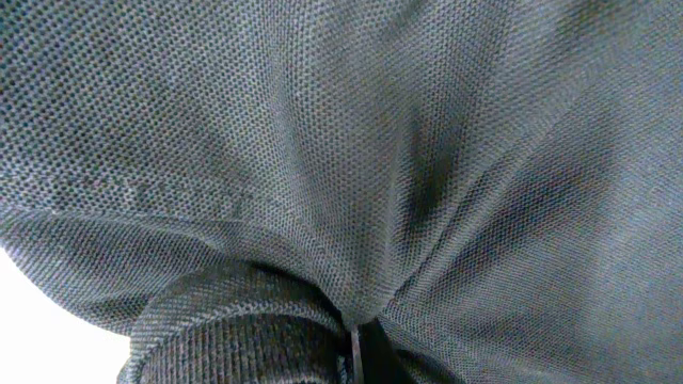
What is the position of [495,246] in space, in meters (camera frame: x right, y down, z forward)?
(0.044, 0.016, 0.098)

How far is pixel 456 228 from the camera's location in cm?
9.3

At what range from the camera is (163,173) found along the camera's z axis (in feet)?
0.242

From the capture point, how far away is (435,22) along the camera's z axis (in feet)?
0.241

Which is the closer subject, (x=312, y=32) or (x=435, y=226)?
(x=312, y=32)

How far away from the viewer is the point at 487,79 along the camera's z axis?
78 mm

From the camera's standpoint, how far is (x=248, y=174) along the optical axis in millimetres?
79

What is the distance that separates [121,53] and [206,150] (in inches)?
0.94

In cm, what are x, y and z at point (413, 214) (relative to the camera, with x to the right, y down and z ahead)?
(1.8, 0.6, 9.0)

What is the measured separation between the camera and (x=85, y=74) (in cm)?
6.5

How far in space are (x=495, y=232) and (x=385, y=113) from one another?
0.050 meters

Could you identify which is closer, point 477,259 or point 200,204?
point 200,204

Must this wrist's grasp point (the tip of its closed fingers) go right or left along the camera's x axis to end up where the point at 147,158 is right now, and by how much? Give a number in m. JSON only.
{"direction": "left", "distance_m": 0.040}

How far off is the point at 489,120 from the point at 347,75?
35mm

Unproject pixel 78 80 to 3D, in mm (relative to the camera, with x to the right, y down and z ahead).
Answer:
(-50, -21, 65)

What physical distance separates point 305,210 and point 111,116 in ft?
0.146

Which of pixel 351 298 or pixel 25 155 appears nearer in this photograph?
pixel 25 155

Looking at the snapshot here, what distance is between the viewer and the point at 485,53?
0.076m

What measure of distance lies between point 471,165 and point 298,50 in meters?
0.049

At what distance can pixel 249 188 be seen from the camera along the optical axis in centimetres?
8.0

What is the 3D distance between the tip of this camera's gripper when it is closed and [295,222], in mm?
31

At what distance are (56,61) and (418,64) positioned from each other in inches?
2.81

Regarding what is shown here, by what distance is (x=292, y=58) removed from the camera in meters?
0.069

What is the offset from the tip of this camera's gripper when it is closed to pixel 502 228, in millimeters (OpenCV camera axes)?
(47, -23, 4)
